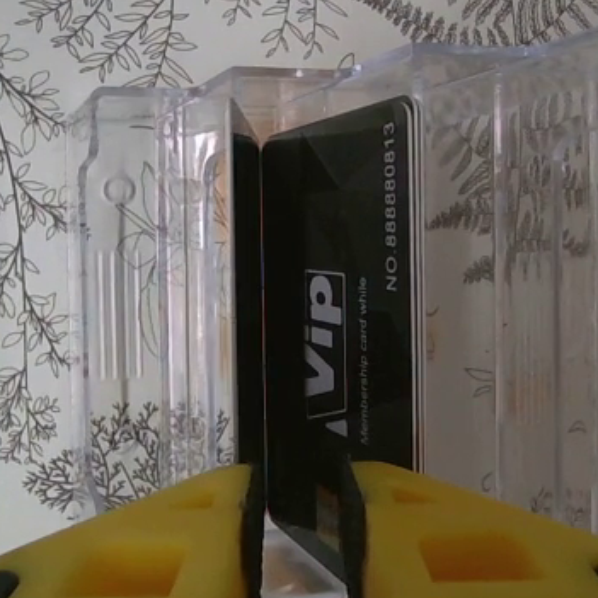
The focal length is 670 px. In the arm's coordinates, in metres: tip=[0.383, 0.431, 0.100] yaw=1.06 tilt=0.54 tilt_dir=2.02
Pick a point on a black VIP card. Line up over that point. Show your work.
Black VIP card: at (334, 327)
Going straight down, the gripper lands at: (233, 420)
Gap right in the picture ≈ 0.014 m
Gap up in the picture ≈ 0.019 m
Picture right, in the arm's axes = (cos(yaw), sin(yaw)) = (cos(1.06), sin(1.06)) = (0.489, 0.872)
Picture up, in the arm's axes = (-sin(yaw), cos(yaw)) = (-0.872, 0.489)
Move = gap right * picture right + gap up * picture up = 0.014 * (0.489, 0.872) + 0.019 * (-0.872, 0.489) = (-0.010, 0.021) m
Goal = tip + move = (0.383, 0.431) + (-0.010, 0.021) = (0.373, 0.452) m
Length of the move = sqrt((-0.010)^2 + 0.021^2) = 0.023 m
Lined up before the move (within 0.02 m)? 0.023 >= 0.02, so no
